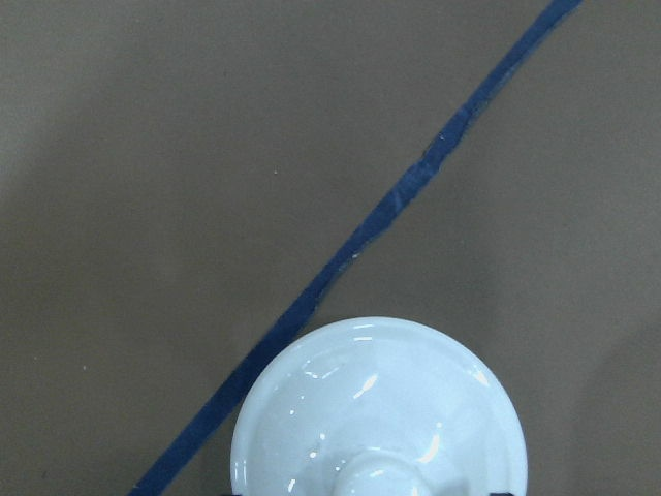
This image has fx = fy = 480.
Checking: how far is point (535, 390) from my camera right now in inches? Answer: 7.2 inches.
Depth of point (261, 340) from the viewer in inches? Answer: 7.3 inches.
Range to point (304, 481) in inches? Answer: 6.9 inches.
Estimate how far from the lens point (354, 251) is. [inches] Answer: 7.4 inches.
How far into the scene is point (593, 254), counting from the camera in inches? Answer: 7.3 inches.
Along the viewing direction, how far away is point (175, 182) in inches? Answer: 7.4 inches.
